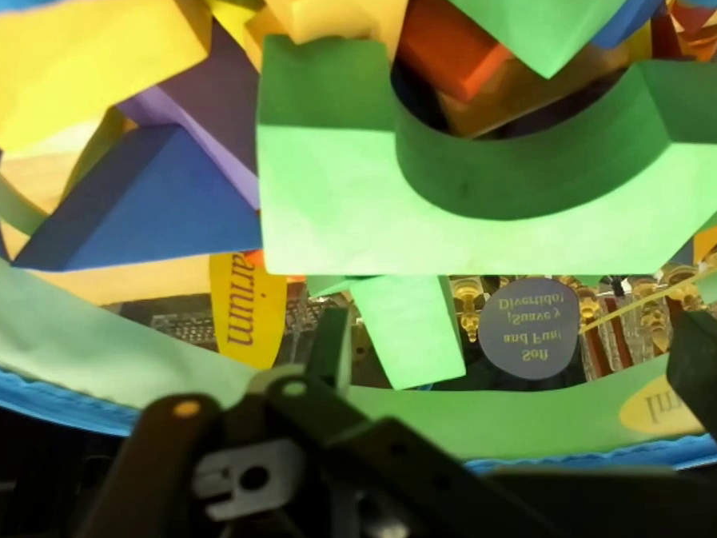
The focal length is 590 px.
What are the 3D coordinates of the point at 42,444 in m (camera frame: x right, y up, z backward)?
(-0.614, -0.344, -1.201)

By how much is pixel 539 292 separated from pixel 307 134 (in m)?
0.206

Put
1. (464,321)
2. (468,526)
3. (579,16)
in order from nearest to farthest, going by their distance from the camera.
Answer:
(468,526) → (579,16) → (464,321)

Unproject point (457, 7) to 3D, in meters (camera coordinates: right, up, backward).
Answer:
(0.031, 0.081, -0.179)

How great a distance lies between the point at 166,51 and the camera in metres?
0.181

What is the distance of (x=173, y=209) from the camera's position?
0.240 m

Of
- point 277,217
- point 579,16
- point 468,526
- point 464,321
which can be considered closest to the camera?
point 468,526

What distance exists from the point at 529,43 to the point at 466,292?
180 millimetres

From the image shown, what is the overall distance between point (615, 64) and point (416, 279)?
0.110 metres

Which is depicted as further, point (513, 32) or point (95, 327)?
point (95, 327)

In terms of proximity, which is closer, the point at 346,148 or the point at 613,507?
the point at 613,507

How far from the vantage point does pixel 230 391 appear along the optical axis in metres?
0.287

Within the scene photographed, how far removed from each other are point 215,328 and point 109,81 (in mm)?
171

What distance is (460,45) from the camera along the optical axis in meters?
0.178

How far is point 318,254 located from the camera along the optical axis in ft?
0.673

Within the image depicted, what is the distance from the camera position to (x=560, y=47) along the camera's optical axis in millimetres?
160

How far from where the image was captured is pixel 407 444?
92 millimetres

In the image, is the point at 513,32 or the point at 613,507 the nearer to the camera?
the point at 613,507

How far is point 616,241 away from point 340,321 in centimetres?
11.6

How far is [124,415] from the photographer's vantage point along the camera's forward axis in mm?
258

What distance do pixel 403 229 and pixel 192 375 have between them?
140 millimetres

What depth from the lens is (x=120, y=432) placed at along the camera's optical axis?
258 millimetres

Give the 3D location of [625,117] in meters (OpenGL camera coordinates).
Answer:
(0.087, 0.050, -0.184)
